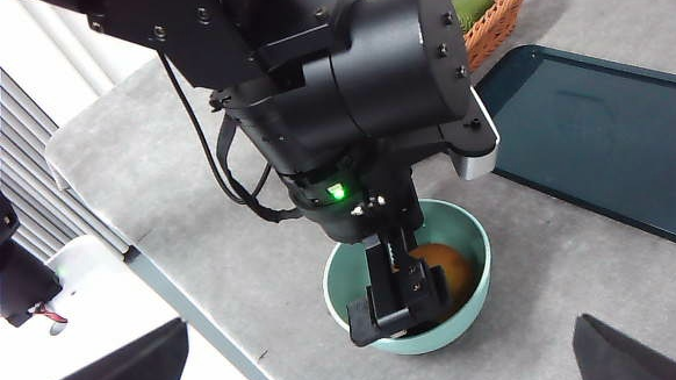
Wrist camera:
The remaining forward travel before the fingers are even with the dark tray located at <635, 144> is 12.7 inches.
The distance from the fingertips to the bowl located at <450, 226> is 10.5 inches.
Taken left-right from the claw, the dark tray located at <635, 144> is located 8.3 inches to the right.
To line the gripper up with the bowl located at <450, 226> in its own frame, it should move 2.0 inches to the right and 3.2 inches down.
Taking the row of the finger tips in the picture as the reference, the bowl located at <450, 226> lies above it.
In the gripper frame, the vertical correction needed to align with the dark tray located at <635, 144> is 1.5 inches down.
